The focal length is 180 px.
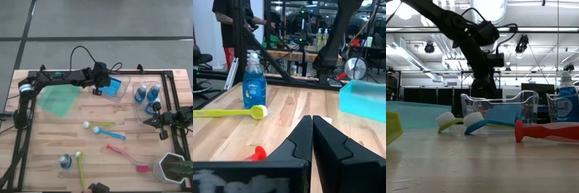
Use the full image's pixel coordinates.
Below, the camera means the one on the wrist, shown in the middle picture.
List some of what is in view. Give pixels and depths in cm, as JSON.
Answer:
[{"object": "green bin", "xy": [381, 104], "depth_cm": 49.2}]

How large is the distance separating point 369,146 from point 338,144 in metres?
0.378

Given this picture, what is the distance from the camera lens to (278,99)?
2.071 feet

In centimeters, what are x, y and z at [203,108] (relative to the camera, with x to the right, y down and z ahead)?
(-25.4, 3.6, 53.8)

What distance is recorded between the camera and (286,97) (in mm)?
652

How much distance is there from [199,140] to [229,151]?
0.261 feet

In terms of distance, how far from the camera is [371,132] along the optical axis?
45.5cm

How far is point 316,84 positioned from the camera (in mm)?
769

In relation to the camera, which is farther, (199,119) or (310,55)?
(310,55)

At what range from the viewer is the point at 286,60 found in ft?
6.312

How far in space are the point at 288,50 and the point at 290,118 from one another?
1.511m

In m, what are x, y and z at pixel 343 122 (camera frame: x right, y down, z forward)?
(0.153, 0.073, 0.497)

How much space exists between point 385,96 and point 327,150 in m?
0.673

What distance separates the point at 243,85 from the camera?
0.535 metres

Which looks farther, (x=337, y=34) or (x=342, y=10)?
(x=337, y=34)

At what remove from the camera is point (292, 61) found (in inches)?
75.87

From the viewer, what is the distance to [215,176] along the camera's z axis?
0.034 meters

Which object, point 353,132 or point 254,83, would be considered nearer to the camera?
point 353,132
